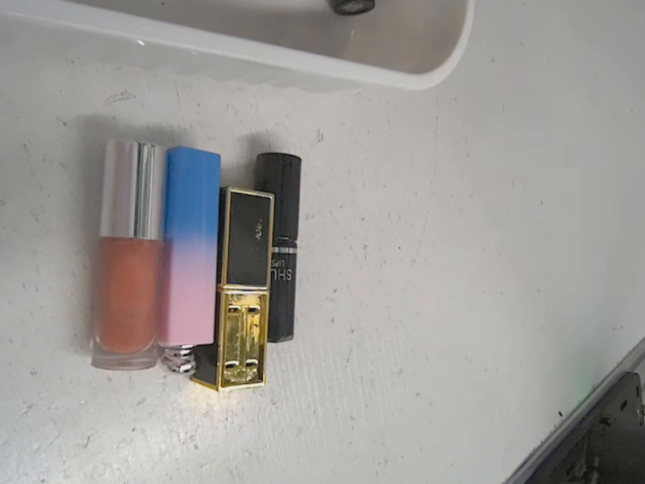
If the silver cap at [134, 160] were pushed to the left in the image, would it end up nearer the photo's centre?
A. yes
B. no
B.
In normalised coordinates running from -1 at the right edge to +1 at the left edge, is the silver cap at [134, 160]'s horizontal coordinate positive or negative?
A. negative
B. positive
B.
